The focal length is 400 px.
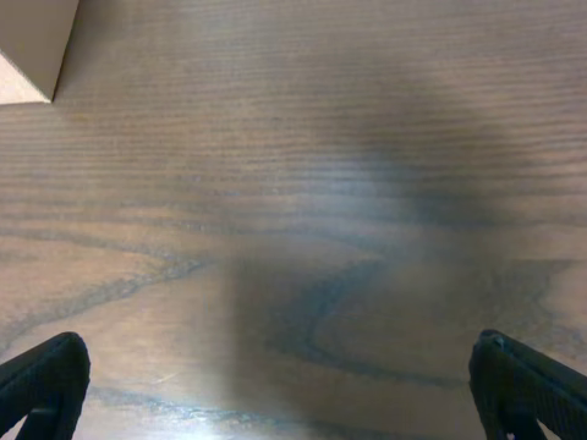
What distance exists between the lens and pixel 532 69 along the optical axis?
215 millimetres

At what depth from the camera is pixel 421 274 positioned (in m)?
0.18

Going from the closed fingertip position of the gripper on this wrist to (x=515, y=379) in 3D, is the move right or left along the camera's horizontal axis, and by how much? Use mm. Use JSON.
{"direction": "right", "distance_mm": 48}

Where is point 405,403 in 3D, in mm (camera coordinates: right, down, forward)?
(45, 74, 160)

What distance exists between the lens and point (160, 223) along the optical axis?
193 mm

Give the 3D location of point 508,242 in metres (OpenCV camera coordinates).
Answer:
(0.096, 0.010, 0.182)

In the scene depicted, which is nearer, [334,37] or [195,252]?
[195,252]

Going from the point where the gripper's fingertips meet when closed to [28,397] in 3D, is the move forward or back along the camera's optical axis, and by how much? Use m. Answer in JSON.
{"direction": "back", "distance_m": 0.021}

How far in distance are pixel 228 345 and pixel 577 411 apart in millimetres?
132

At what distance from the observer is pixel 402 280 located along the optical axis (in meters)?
0.18

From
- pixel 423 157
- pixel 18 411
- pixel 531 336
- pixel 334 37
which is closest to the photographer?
pixel 18 411

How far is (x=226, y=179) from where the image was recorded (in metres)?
0.20

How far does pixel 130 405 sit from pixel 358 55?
0.689 ft

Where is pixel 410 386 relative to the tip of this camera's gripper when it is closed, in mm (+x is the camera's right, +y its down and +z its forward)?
(52, 33, 68)

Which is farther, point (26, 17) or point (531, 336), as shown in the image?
point (26, 17)

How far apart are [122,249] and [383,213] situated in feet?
0.42

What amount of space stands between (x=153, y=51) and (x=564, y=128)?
22.8cm

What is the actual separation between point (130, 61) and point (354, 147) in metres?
0.14

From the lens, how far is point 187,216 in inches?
7.64

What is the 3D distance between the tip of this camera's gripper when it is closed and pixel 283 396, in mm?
78

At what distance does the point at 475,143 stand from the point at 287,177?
0.310 ft

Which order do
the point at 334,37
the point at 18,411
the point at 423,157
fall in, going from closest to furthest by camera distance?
the point at 18,411 < the point at 423,157 < the point at 334,37

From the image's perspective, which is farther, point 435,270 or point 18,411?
point 435,270

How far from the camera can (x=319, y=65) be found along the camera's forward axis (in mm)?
223

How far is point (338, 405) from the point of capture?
0.16m

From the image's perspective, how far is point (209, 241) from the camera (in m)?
0.19

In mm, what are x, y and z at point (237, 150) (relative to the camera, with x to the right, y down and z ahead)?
(-29, -36, 206)
